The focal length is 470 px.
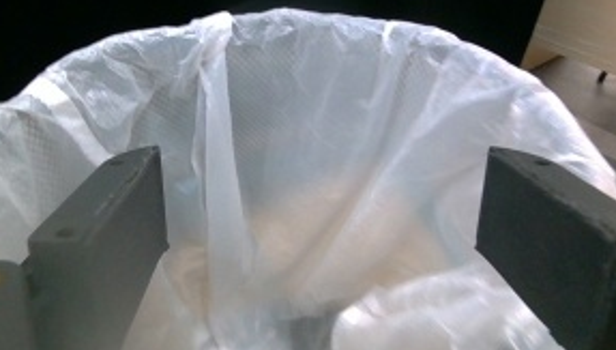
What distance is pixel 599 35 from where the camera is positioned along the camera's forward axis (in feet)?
4.632

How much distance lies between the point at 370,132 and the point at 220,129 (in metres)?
0.087

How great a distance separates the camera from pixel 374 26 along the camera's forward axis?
24.5 cm

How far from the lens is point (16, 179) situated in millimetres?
191

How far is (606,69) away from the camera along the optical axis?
1444 mm

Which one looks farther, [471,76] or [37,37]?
[37,37]

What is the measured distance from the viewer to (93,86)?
0.740 feet

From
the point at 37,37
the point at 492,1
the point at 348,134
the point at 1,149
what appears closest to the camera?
the point at 1,149

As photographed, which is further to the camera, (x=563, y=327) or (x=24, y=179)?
(x=24, y=179)

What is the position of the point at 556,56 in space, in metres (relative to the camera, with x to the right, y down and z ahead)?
(1.037, -0.496, 1.979)

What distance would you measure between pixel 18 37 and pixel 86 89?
2.885 feet

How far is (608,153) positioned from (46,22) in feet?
5.355

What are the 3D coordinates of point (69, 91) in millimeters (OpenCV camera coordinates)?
(-115, -40, 216)

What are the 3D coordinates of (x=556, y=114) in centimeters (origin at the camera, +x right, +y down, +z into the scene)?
(9.0, -2.2, 17.3)

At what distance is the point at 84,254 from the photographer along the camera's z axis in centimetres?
6.7

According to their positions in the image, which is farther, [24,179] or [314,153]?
[314,153]

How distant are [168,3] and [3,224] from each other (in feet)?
2.940

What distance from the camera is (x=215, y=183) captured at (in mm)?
281

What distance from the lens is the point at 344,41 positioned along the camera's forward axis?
253mm

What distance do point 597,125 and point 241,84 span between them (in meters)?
1.709

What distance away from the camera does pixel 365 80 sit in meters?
0.255

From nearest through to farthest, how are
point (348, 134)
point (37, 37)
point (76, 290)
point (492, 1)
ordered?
1. point (76, 290)
2. point (348, 134)
3. point (37, 37)
4. point (492, 1)

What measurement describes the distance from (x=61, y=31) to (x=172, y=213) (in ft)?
2.761
